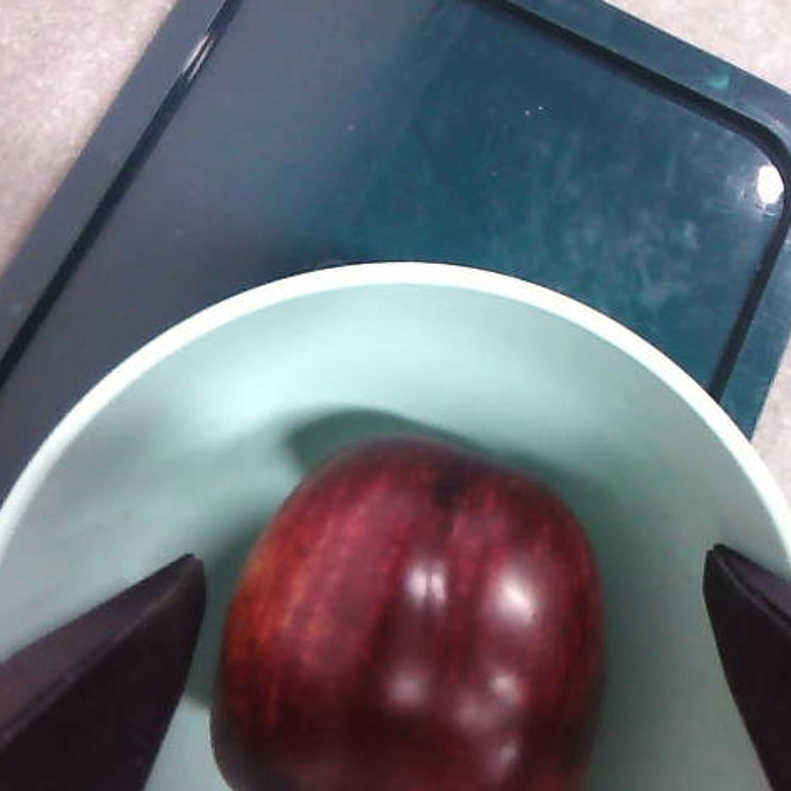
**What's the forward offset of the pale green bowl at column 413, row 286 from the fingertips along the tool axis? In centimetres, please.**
1.5 centimetres

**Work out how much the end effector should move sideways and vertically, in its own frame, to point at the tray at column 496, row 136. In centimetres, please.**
0.8 centimetres to the right; 6.3 centimetres up

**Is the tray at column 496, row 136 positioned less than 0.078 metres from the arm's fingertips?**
no

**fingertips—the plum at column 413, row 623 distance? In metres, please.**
0.018 metres

